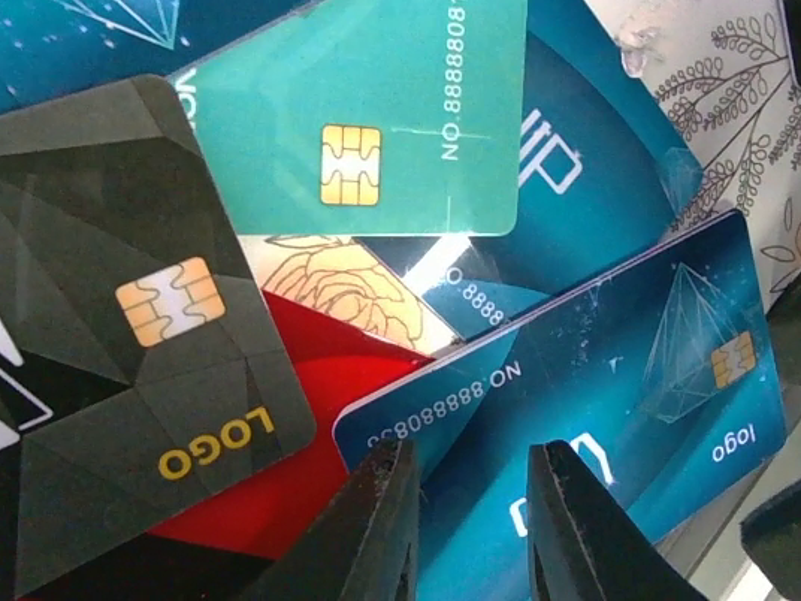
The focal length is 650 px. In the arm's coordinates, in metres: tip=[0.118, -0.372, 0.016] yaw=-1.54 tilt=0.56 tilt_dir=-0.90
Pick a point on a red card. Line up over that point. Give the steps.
Red card: at (293, 489)
Spot straight below the gripper: (452, 452)
Gap right in the picture ≈ -0.024 m
Gap up in the picture ≈ -0.001 m
Picture right, in the arm's axes = (cos(yaw), sin(yaw)) = (cos(-1.54), sin(-1.54)) = (0.031, -1.000)
Picture up, in the arm's axes = (-sin(yaw), cos(yaw)) = (1.000, 0.031)
Move = gap right × picture right + gap up × picture up = -0.024 × (0.031, -1.000) + (-0.001) × (1.000, 0.031) = (-0.002, 0.024) m
Target = tip + move = (0.118, -0.372) + (-0.002, 0.024) = (0.116, -0.348) m
Length of the move = √((-0.002)² + 0.024²) = 0.024 m
Lined up before moving (within 0.02 m)? 0.024 ≥ 0.02, so no
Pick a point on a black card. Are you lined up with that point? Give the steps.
Black card: at (51, 302)
Spot straight below the gripper: (452, 452)
Gap right in the picture ≈ -0.052 m
Gap up in the picture ≈ 0.030 m
Picture right, in the arm's axes = (cos(yaw), sin(yaw)) = (cos(-1.54), sin(-1.54)) = (0.031, -1.000)
Picture up, in the arm's axes = (-sin(yaw), cos(yaw)) = (1.000, 0.031)
Move = gap right × picture right + gap up × picture up = -0.052 × (0.031, -1.000) + 0.030 × (1.000, 0.031) = (0.028, 0.053) m
Target = tip + move = (0.118, -0.372) + (0.028, 0.053) = (0.146, -0.319) m
Length of the move = √(0.028² + 0.053²) = 0.060 m
Lined up (within 0.02 m)? 0.060 ≥ 0.02, so no
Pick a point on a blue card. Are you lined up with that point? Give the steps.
Blue card: at (634, 377)
Spot straight below the gripper: (452, 452)
Gap right in the picture ≈ 0.036 m
Gap up in the picture ≈ 0.007 m
Picture right, in the arm's axes = (cos(yaw), sin(yaw)) = (cos(-1.54), sin(-1.54)) = (0.031, -1.000)
Picture up, in the arm's axes = (-sin(yaw), cos(yaw)) = (1.000, 0.031)
Move = gap right × picture right + gap up × picture up = 0.036 × (0.031, -1.000) + 0.007 × (1.000, 0.031) = (0.008, -0.036) m
Target = tip + move = (0.118, -0.372) + (0.008, -0.036) = (0.126, -0.408) m
Length of the move = √(0.008² + (-0.036)²) = 0.037 m
Lined up (within 0.02 m)? 0.037 ≥ 0.02, so no
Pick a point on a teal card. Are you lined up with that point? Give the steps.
Teal card: at (380, 108)
Spot straight below the gripper: (452, 452)
Gap right in the picture ≈ -0.010 m
Gap up in the picture ≈ 0.053 m
Picture right, in the arm's axes = (cos(yaw), sin(yaw)) = (cos(-1.54), sin(-1.54)) = (0.031, -1.000)
Picture up, in the arm's axes = (-sin(yaw), cos(yaw)) = (1.000, 0.031)
Move = gap right × picture right + gap up × picture up = -0.010 × (0.031, -1.000) + 0.053 × (1.000, 0.031) = (0.053, 0.012) m
Target = tip + move = (0.118, -0.372) + (0.053, 0.012) = (0.171, -0.360) m
Length of the move = √(0.053² + 0.012²) = 0.054 m
Lined up (within 0.02 m)? 0.054 ≥ 0.02, so no
